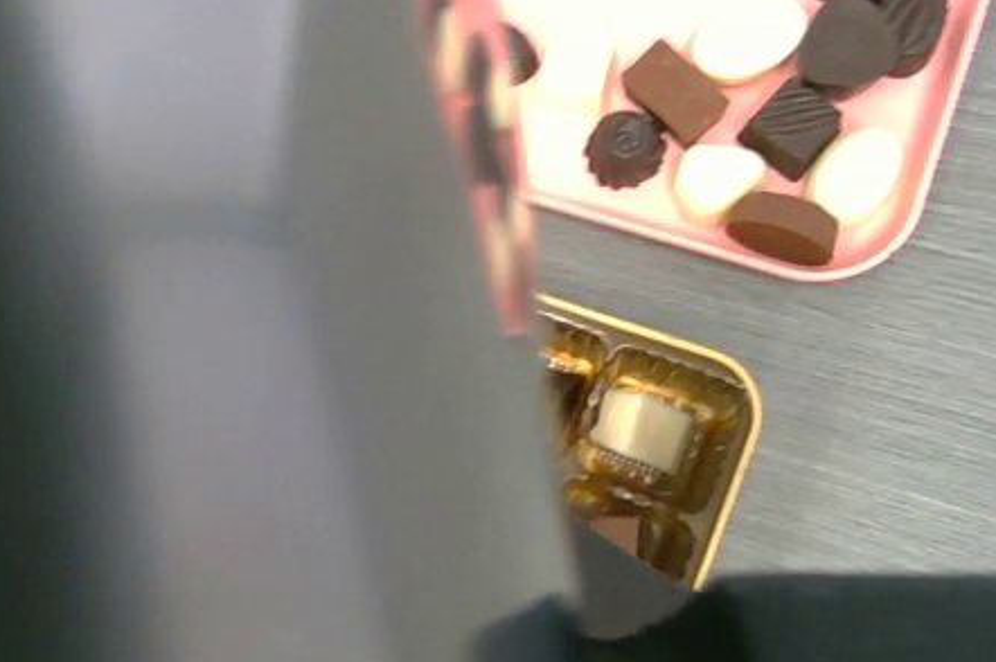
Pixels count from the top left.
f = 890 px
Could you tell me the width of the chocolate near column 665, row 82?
2.2 cm, roughly.
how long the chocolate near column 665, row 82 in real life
Looks like 3.5 cm.
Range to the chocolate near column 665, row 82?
Approximately 31.4 cm.
